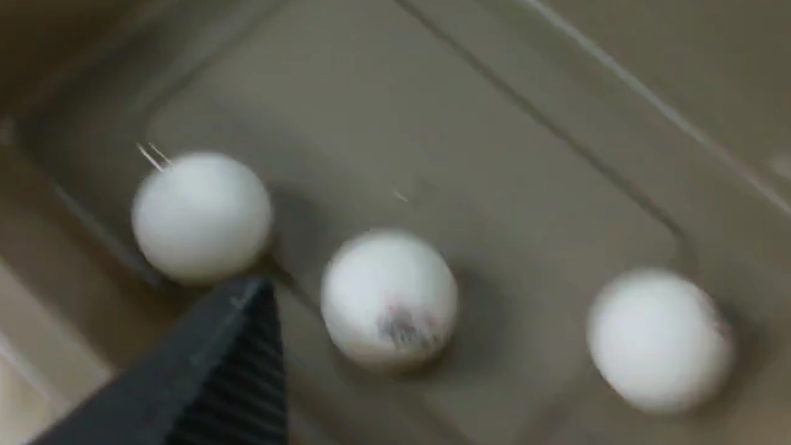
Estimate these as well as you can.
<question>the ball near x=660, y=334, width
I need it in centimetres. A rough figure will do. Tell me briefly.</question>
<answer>For the ball near x=660, y=334, the width is 4 cm.</answer>
